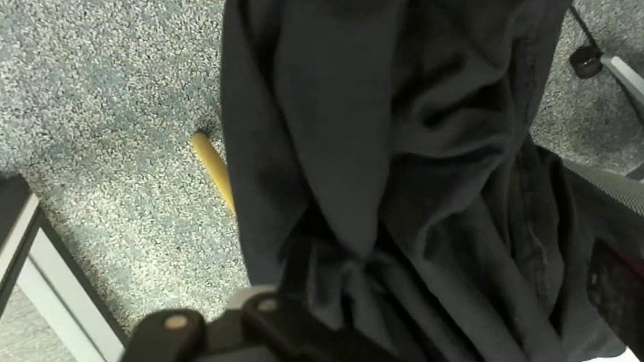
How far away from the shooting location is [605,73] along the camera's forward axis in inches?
48.32

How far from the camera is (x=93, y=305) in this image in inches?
40.88

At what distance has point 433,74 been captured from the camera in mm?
196

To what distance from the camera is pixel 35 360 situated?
1.068 m

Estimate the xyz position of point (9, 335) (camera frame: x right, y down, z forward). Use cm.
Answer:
(-60.0, 29.8, 103.2)

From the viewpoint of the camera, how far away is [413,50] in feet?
0.644

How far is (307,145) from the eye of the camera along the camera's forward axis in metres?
0.189

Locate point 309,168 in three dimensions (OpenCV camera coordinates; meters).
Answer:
(-0.005, -0.005, 0.192)

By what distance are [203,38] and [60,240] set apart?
1.536 ft

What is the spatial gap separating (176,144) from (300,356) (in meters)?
0.958

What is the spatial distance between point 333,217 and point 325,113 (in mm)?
42

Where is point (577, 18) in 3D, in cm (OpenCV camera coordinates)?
(58.5, -37.3, 113.9)

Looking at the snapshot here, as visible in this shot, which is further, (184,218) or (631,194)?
(184,218)

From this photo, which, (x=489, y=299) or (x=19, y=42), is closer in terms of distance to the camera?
(x=489, y=299)

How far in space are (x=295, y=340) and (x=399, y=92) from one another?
123 mm

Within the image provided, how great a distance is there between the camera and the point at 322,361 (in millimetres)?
89

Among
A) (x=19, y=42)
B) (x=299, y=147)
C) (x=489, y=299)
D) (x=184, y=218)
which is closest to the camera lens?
(x=299, y=147)

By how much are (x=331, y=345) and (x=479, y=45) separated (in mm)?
143

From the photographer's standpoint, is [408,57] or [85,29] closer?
[408,57]

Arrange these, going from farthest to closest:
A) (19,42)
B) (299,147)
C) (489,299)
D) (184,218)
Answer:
(184,218) > (19,42) > (489,299) > (299,147)

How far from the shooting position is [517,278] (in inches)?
10.02

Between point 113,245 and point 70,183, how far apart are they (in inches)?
5.98

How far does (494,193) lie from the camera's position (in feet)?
0.869
